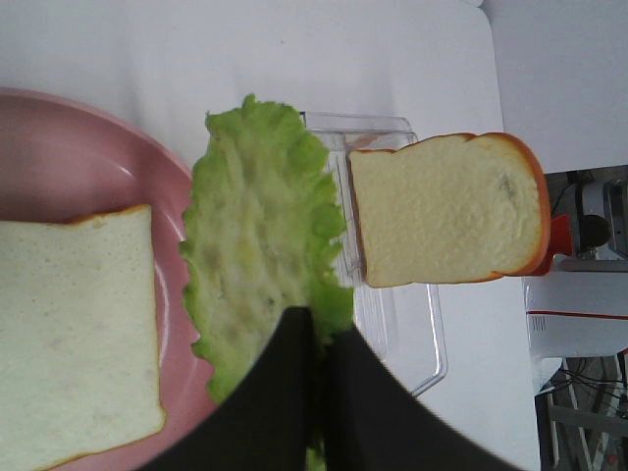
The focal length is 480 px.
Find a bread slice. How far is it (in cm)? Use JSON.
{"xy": [454, 205], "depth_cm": 32.6}
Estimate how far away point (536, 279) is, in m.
1.566
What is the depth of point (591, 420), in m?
2.595
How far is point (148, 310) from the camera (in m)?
0.230
